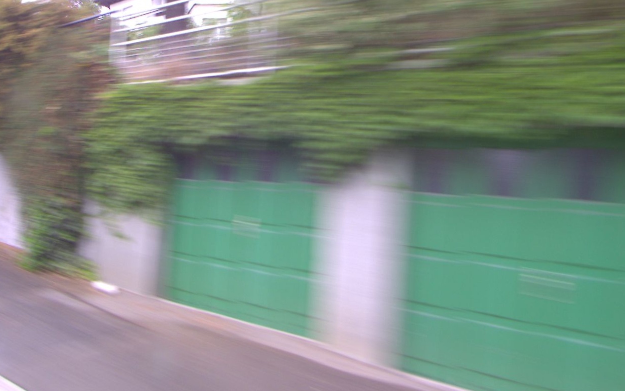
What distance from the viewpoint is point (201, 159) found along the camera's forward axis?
19.7 feet

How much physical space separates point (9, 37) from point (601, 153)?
25.2 ft

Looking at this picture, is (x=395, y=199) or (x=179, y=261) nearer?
(x=395, y=199)

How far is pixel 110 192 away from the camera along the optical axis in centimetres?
649

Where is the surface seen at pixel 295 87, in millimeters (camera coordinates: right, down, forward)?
(-188, -1069, 5120)

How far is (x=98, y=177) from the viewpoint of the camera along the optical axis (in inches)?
261

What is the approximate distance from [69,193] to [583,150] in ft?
19.7

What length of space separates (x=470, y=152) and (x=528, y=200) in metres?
0.61

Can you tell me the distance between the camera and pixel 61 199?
21.6ft

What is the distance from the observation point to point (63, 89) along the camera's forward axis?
259 inches

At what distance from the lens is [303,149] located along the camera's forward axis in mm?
5294

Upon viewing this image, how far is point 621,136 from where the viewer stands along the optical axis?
4.06 meters

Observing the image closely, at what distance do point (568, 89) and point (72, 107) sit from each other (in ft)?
19.6

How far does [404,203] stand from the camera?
481cm

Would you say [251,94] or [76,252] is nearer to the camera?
[251,94]

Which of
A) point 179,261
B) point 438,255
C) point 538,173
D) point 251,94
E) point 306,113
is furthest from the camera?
point 179,261

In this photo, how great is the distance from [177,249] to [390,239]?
2.86m

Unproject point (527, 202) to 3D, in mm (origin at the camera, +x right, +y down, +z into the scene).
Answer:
(1770, 57, 4347)

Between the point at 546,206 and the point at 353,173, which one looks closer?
the point at 546,206

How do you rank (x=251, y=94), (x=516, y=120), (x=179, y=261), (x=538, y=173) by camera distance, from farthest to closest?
(x=179, y=261), (x=251, y=94), (x=538, y=173), (x=516, y=120)

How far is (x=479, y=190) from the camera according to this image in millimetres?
4504

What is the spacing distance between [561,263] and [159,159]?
14.5 ft

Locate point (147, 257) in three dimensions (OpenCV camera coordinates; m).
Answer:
(-2.07, 0.75, 6.05)
